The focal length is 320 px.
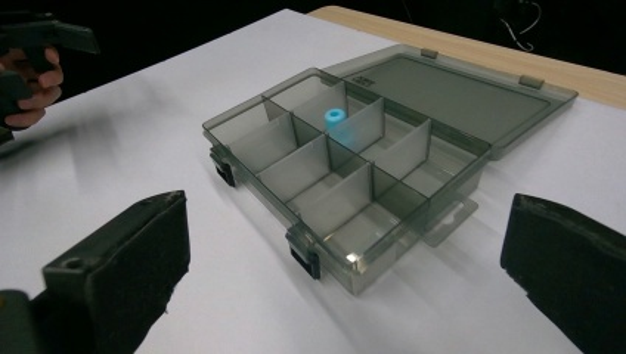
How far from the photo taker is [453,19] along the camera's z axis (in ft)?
4.11

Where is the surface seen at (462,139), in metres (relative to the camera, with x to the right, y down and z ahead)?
(0.105, -0.026, 0.224)

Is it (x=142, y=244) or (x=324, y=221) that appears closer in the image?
(x=142, y=244)

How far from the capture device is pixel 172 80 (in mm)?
476

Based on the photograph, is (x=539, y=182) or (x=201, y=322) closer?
(x=201, y=322)

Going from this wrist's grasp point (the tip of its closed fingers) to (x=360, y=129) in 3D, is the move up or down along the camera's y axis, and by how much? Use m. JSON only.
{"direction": "up", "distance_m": 0.047}

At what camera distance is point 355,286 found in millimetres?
184

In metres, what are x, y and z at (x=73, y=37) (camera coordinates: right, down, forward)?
(-0.254, -0.148, 0.338)

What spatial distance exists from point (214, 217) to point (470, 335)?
19.6cm

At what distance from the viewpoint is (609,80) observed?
326 millimetres

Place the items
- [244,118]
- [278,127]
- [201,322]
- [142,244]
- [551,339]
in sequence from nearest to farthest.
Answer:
[142,244], [551,339], [201,322], [278,127], [244,118]

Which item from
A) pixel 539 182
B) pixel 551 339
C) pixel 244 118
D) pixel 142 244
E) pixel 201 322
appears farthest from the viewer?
pixel 244 118

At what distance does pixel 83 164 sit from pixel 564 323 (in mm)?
427

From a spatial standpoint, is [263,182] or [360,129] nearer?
[263,182]

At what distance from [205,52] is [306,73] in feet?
0.94

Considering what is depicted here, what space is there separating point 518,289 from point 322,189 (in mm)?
146

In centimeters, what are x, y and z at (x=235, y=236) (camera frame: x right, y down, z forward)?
(-5.9, 4.6, 24.5)

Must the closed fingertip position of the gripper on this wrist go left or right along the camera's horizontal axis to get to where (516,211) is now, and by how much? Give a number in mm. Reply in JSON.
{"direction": "right", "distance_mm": 41}

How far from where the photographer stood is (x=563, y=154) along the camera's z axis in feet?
0.80

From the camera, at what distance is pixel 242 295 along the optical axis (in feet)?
0.69

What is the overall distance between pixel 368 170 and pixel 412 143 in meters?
0.05

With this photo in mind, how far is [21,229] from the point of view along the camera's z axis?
298 millimetres

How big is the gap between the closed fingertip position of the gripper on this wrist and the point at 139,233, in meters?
0.07

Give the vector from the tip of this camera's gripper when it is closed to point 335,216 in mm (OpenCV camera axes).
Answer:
(7, 20, 109)

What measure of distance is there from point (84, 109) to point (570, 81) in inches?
24.12

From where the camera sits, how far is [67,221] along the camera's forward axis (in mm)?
294

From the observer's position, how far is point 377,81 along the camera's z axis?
0.35 meters
